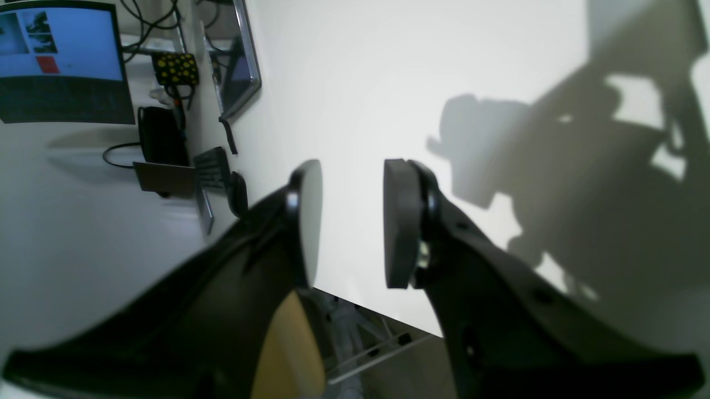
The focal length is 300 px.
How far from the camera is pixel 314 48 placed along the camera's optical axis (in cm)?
32.8

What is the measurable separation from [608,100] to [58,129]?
1649 mm

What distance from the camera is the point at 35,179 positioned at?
107.5 centimetres

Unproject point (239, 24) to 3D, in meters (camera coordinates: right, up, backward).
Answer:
(-0.193, 0.283, -0.474)

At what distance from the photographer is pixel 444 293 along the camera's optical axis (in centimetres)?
8.7

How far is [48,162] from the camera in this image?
1105mm

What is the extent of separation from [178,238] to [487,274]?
4.677 ft

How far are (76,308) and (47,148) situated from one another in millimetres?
609

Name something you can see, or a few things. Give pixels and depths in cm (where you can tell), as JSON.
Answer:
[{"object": "laptop", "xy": [238, 60], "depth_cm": 51.2}, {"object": "keyboard", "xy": [214, 166]}, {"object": "mouse", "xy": [238, 190], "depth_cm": 68.5}, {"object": "monitor", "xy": [61, 60]}]

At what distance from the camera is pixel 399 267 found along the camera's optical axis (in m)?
0.09

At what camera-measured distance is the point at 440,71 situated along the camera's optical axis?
19.8cm

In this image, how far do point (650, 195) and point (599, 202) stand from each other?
1.8 cm

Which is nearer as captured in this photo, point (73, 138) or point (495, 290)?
point (495, 290)

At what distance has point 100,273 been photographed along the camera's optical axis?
43.57 inches

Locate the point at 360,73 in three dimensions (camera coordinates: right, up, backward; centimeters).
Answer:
(-0.1, 11.6, -27.0)

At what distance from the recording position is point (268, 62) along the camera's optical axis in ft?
1.49

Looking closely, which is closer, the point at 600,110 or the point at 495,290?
the point at 495,290

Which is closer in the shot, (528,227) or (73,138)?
(528,227)
